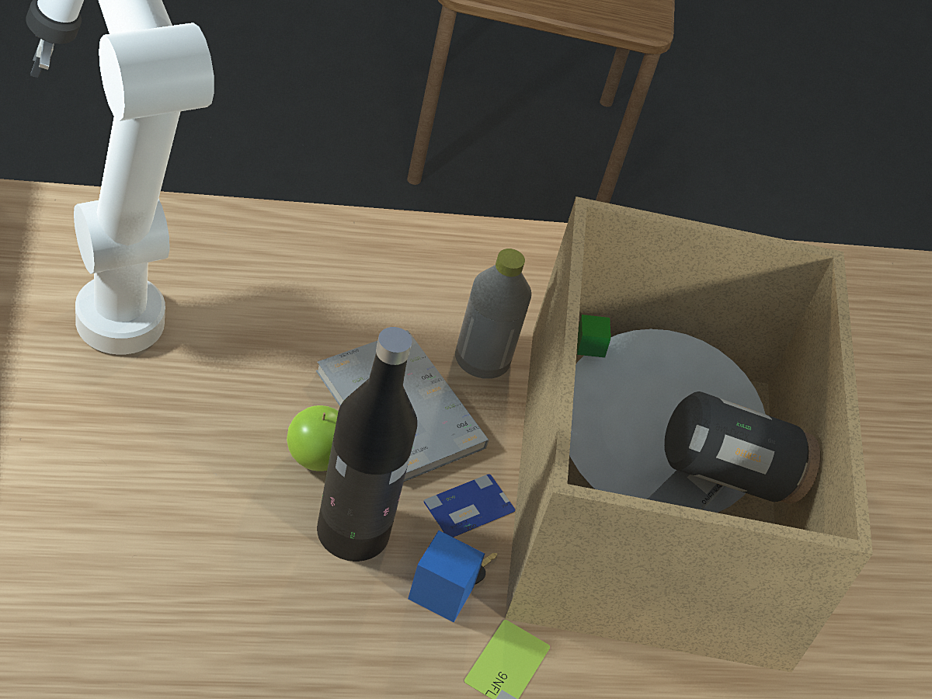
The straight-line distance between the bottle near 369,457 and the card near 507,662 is 0.26m.
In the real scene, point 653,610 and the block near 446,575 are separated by 0.21m, point to point.
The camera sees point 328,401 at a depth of 1.67m.
